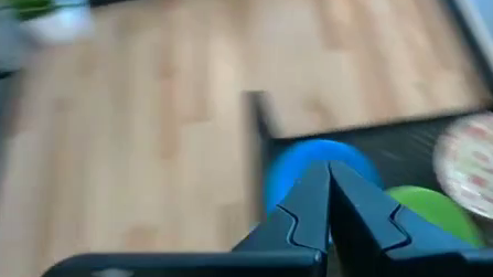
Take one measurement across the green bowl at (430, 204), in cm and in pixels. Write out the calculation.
Real span ~ 11.0 cm
Opposite edges: (398, 186), (480, 233)
Span in pixels = sqrt((480 - 398)**2 + (233 - 186)**2) = 95 px
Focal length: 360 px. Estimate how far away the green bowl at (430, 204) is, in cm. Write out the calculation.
Depth = focal length * real span / span in pixels = 360 * 11.0 / 95 = 41.7 cm
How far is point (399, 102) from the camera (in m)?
0.52
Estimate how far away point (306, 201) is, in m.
0.08
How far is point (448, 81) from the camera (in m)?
0.53
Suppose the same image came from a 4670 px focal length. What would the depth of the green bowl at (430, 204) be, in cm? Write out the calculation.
Depth = focal length * real span / span in pixels = 4670 * 11.0 / 95 = 540.7 cm
